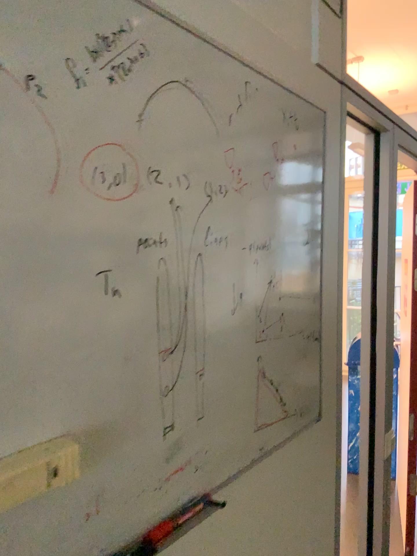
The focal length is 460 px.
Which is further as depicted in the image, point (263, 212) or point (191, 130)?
point (263, 212)

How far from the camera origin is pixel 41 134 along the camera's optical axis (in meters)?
0.51

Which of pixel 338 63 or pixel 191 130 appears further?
pixel 338 63

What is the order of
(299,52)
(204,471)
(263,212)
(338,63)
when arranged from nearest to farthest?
(204,471), (263,212), (299,52), (338,63)

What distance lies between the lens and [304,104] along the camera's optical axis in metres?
1.04

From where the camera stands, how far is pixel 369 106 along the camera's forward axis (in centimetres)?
146

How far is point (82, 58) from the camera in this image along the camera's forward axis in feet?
1.80

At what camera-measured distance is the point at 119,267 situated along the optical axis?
607mm

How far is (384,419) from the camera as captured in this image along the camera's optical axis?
163cm

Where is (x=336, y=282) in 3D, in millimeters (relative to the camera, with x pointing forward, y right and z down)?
(1224, 341, 28)

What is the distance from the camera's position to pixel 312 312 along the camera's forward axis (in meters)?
1.09

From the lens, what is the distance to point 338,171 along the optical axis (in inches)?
46.4

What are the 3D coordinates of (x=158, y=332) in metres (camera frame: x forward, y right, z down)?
(0.67, -0.07, 0.09)

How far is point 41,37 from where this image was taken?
0.51 m

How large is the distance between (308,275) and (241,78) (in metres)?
0.46

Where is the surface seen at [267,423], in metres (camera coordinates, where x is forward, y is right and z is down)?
(0.94, 0.12, 0.31)

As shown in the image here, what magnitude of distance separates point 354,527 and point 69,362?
157cm

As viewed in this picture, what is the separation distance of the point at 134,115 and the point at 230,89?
0.25 m

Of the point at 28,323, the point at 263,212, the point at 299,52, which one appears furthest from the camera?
the point at 299,52

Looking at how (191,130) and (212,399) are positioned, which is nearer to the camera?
(191,130)

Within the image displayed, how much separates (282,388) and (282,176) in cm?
45

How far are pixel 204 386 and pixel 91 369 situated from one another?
0.25m

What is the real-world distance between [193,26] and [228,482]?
77cm
